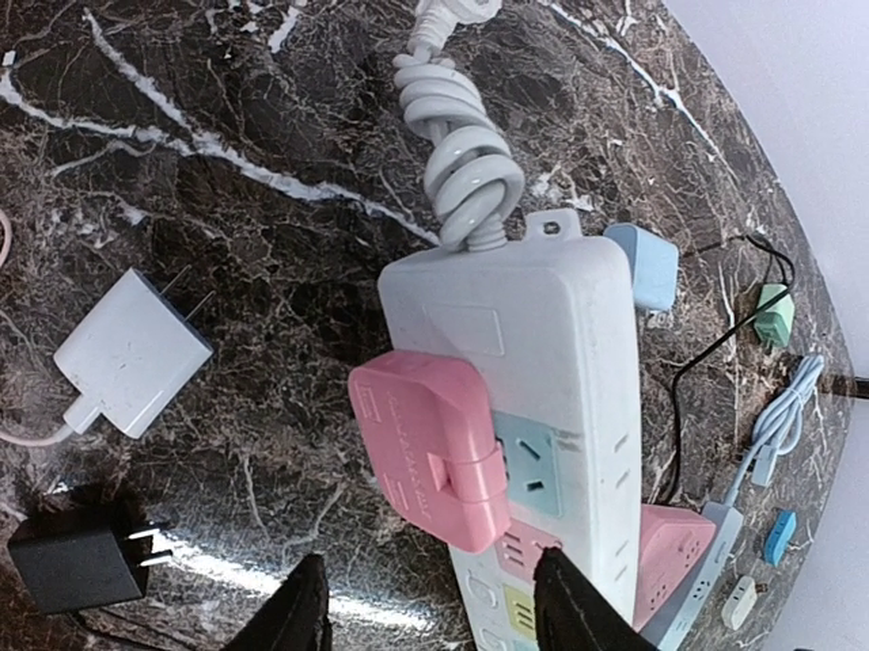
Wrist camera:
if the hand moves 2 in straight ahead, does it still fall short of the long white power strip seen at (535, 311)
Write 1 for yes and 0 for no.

0

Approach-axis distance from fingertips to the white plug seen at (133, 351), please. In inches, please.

2.1 in

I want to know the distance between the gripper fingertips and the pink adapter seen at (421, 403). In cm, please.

4.8 cm

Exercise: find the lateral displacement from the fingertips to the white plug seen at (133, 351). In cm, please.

left: 9.7 cm

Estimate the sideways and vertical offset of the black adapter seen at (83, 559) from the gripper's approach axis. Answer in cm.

left: 12.5 cm / down: 4.0 cm

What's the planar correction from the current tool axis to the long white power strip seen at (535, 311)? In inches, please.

right: 0.9 in / up: 1.8 in

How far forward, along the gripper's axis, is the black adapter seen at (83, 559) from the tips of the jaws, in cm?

1.5 cm

